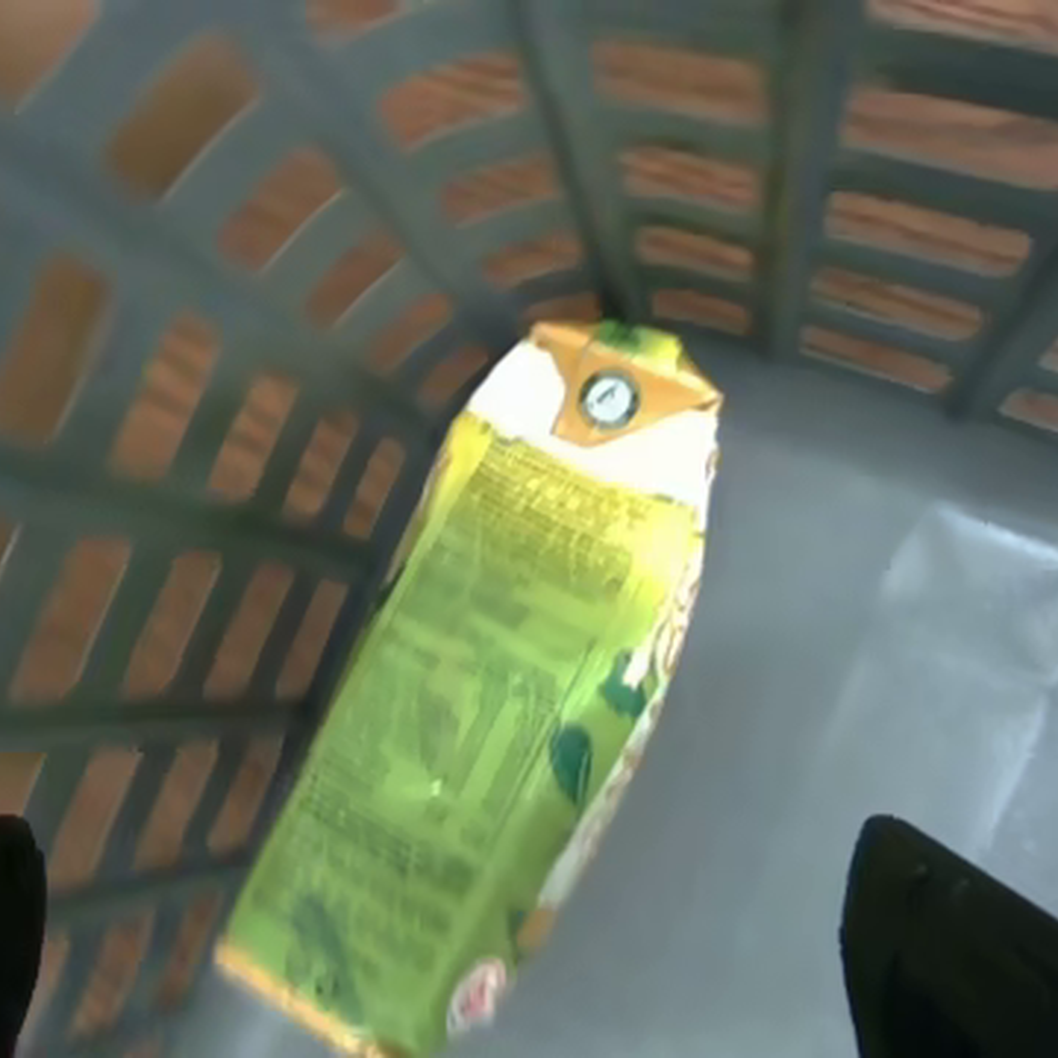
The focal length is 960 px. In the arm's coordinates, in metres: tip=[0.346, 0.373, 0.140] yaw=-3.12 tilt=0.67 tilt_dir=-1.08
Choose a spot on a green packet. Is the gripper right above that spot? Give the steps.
Green packet: pixel (477, 745)
Spot straight below the gripper: (576, 774)
Offset right in the image ≈ -0.017 m
Offset up in the image ≈ 0.005 m
Image right, in the arm's axes = (cos(yaw), sin(yaw)) = (cos(-3.12), sin(-3.12)) = (-1.000, -0.022)
Image up, in the arm's axes = (-sin(yaw), cos(yaw)) = (0.022, -1.000)
Move = offset right × image right + offset up × image up = -0.017 × (-1.000, -0.022) + 0.005 × (0.022, -1.000) = (0.017, -0.005) m
New position = tip + move = (0.346, 0.373) + (0.017, -0.005) = (0.363, 0.368) m
Length of the move = √(0.017² + (-0.005)²) = 0.018 m
Lined up (within 0.02 m)? 0.018 < 0.02, so yes
